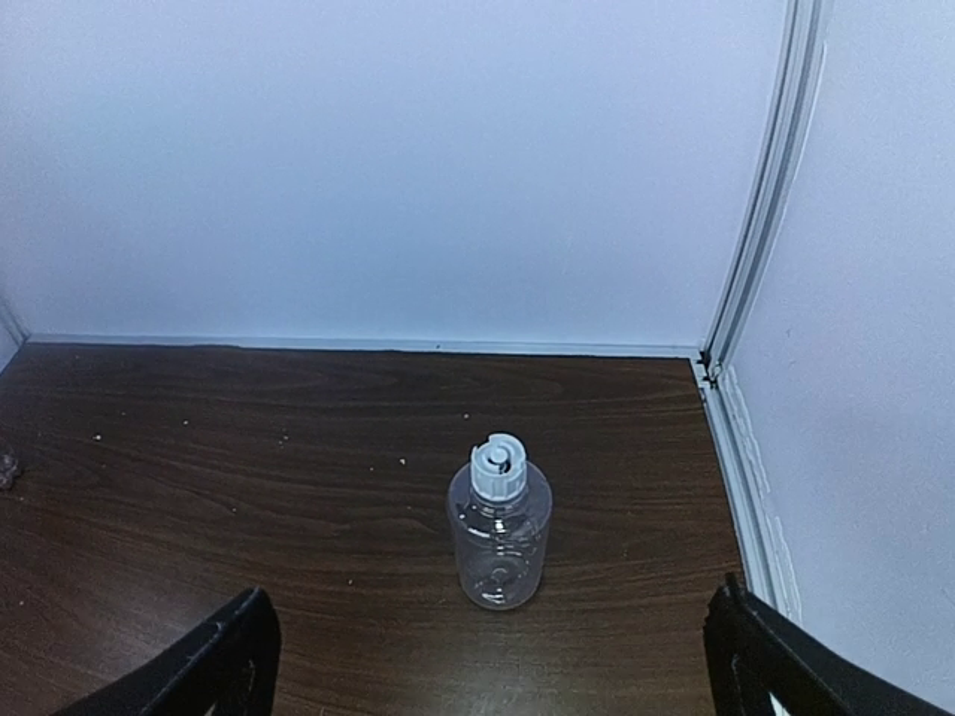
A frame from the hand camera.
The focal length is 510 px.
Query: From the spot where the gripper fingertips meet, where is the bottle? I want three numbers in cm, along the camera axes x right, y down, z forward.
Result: (0.7, 2.6, 19.2)
